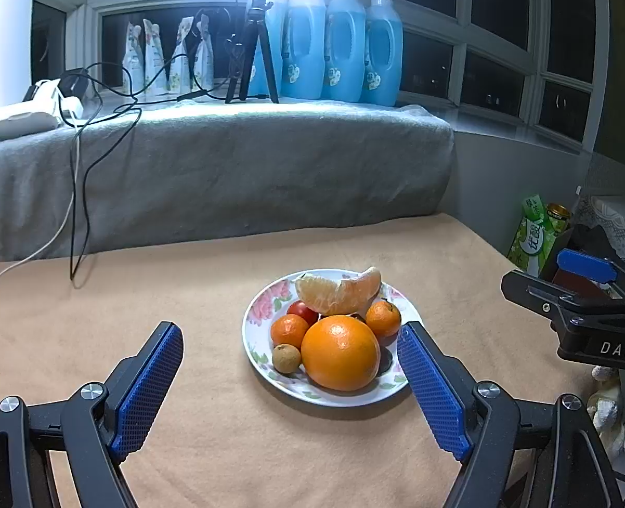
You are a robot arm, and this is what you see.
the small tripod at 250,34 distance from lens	44.7 centimeters
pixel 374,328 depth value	30.3 centimeters
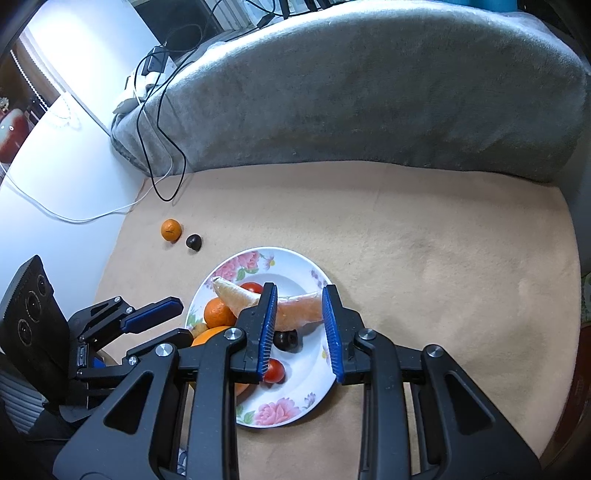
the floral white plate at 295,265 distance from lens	21.2 centimeters
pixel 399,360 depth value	6.4 centimeters
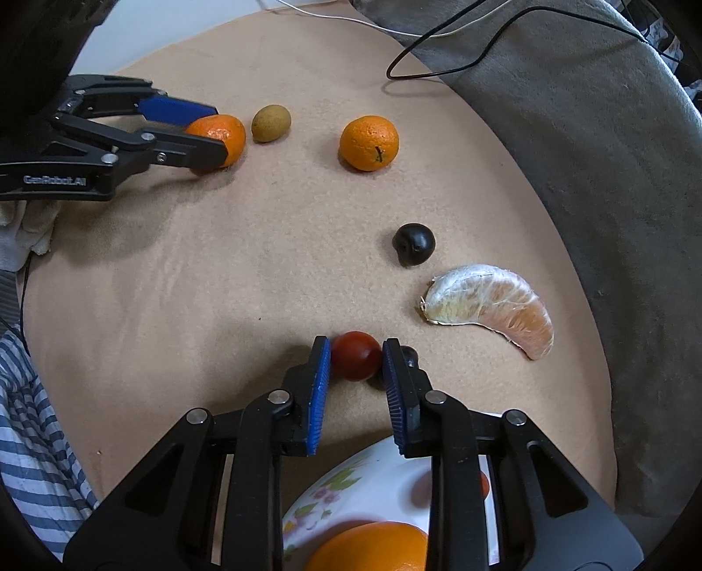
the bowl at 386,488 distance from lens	11.5 centimeters
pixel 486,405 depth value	14.4 centimeters
